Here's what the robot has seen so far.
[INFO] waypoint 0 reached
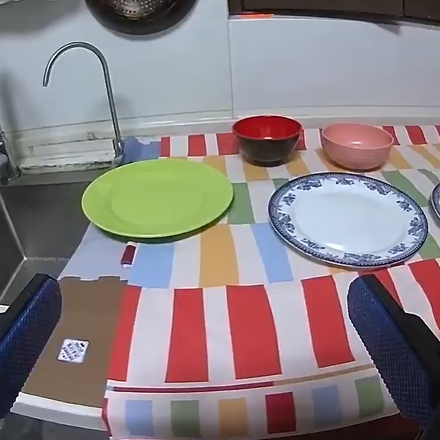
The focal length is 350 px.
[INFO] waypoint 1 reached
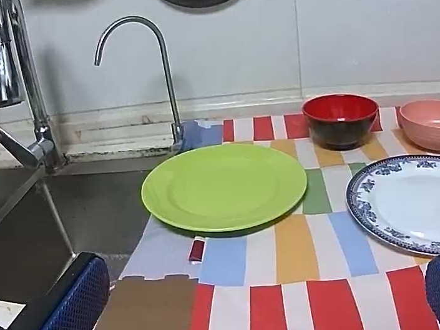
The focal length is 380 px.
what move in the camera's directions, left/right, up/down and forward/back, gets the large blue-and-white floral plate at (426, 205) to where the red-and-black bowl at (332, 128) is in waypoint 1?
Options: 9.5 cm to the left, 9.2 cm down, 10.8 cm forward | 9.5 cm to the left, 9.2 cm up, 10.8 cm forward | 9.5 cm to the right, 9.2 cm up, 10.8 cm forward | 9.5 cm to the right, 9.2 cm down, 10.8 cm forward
9.5 cm to the left, 9.2 cm up, 10.8 cm forward
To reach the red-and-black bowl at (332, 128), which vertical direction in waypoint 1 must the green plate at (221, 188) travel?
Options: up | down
up
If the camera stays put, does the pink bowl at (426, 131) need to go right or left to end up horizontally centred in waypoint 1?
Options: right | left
left
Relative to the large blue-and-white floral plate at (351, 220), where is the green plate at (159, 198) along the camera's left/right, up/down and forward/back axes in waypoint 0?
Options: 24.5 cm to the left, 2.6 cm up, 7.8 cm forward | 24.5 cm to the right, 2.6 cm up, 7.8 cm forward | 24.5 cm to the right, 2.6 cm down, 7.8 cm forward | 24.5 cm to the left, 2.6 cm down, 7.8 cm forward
24.5 cm to the left, 2.6 cm up, 7.8 cm forward
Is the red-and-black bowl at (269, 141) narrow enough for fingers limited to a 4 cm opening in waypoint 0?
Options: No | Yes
No
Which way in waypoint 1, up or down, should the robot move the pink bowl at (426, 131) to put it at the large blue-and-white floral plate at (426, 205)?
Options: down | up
down
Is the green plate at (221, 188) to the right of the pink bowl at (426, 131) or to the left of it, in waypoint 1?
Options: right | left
left
